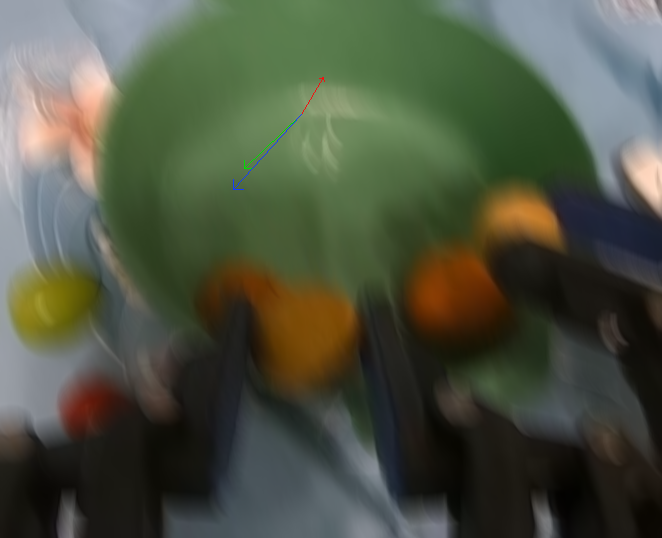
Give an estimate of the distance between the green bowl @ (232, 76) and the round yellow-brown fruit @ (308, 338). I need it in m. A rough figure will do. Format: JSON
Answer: {"answer_m": 0.17}
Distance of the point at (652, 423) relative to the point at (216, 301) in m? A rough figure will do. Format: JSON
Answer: {"answer_m": 0.15}
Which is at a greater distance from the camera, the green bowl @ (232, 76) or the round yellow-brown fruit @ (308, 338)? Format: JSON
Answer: {"answer": "green bowl"}
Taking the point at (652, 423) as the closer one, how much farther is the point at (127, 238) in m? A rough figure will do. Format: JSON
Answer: {"answer_m": 0.07}
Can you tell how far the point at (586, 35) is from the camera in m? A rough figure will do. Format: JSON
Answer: {"answer_m": 0.39}
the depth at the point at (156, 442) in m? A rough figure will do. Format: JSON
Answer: {"answer_m": 0.07}
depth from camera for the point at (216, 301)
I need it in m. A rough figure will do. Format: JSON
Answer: {"answer_m": 0.19}
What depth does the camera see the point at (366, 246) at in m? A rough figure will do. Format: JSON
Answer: {"answer_m": 0.24}
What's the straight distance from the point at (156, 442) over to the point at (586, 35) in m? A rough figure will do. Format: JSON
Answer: {"answer_m": 0.48}
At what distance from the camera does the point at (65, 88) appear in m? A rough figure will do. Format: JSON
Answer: {"answer_m": 0.25}
